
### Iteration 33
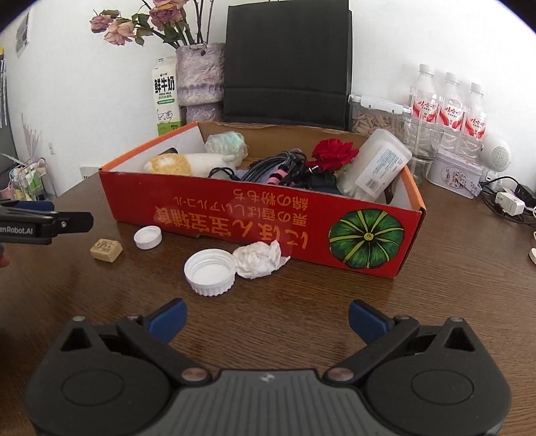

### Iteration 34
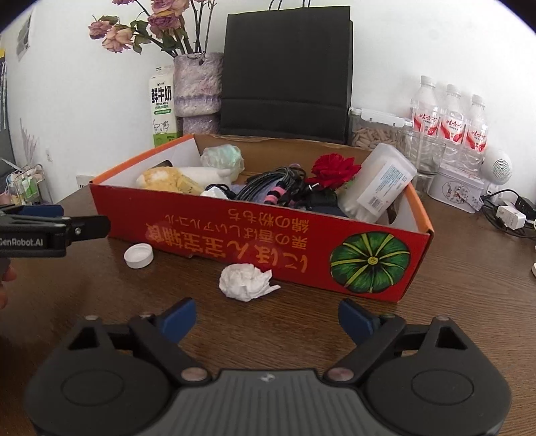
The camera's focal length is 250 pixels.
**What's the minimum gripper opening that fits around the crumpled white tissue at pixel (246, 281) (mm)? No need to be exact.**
28 mm

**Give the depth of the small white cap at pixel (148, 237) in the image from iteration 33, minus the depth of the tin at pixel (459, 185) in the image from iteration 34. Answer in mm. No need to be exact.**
-104 mm

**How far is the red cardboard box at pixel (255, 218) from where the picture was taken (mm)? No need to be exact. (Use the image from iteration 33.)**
203 mm

